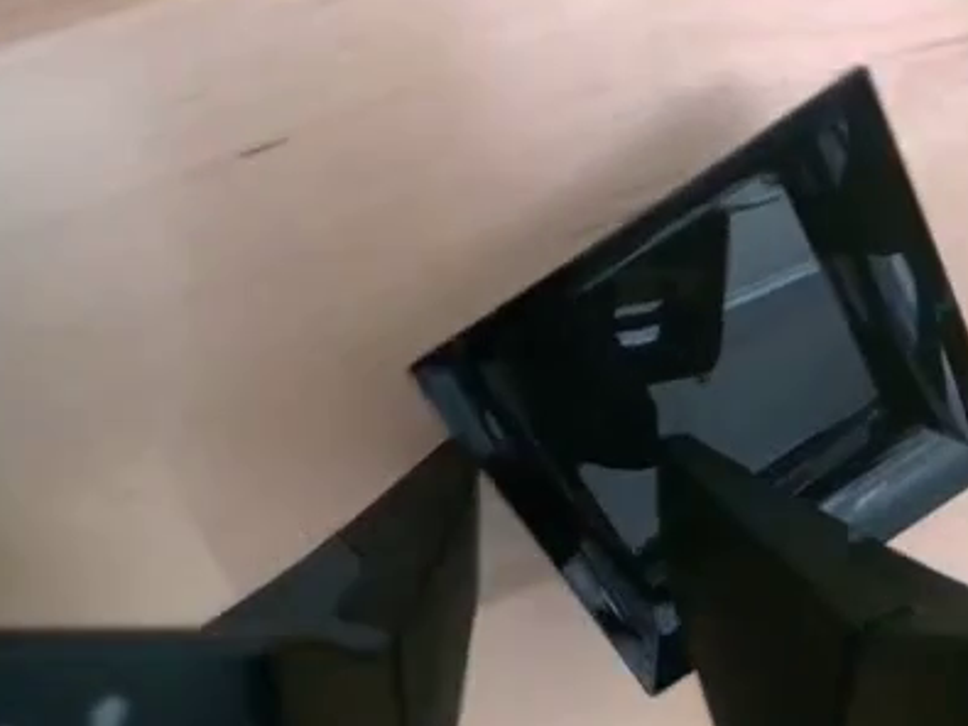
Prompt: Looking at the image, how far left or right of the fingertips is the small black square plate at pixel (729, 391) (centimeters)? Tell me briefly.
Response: Probably 1.9 cm to the right.

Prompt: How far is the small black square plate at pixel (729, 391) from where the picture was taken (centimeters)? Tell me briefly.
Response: Depth: 10.2 cm.

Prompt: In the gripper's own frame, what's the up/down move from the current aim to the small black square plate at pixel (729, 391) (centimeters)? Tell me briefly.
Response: Offset is 1.4 cm up.

